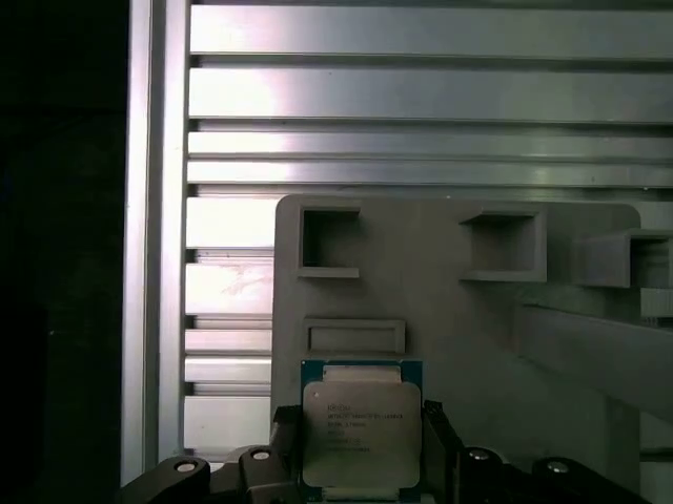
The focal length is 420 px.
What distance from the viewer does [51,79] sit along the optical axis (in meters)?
1.086

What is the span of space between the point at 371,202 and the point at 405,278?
0.049 m

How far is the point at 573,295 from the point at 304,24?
23.1 cm

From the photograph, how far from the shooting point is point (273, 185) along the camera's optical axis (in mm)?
254

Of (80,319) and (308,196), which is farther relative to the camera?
(80,319)

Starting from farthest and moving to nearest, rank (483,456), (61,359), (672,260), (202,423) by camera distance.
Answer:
(61,359) → (202,423) → (672,260) → (483,456)

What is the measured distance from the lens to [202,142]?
0.254 metres

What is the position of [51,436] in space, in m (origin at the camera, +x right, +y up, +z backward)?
(-0.733, -0.466, -1.066)

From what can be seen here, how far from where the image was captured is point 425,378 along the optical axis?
243mm

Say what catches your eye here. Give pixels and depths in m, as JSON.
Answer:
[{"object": "fixture block", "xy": [442, 305], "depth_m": 0.245}, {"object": "cpu", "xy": [361, 429], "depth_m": 0.147}]

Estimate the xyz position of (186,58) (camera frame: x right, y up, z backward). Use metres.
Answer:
(-0.091, 0.122, -0.254)

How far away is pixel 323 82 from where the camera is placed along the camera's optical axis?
25.4 cm

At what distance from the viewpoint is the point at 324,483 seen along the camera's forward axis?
0.480ft

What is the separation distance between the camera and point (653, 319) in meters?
0.252

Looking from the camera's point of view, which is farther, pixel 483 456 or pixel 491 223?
pixel 491 223

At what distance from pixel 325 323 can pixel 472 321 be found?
87 millimetres

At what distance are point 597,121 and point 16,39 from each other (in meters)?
1.391

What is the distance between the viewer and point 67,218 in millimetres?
1081
